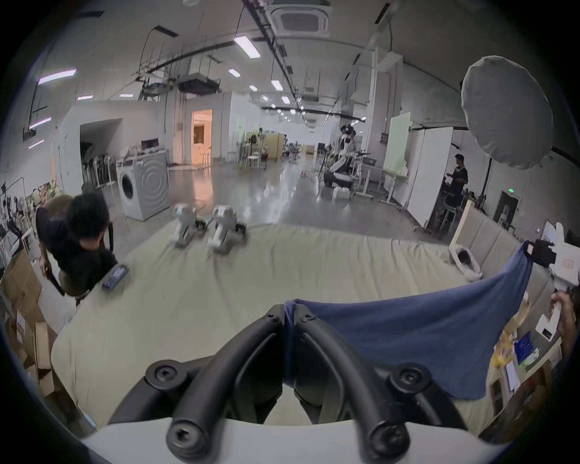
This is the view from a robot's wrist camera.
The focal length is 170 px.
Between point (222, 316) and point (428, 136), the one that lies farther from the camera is point (428, 136).
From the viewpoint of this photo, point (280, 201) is 289 cm away.
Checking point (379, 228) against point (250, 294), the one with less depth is point (250, 294).
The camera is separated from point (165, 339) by 33 cm.
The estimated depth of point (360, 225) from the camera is 231 cm.
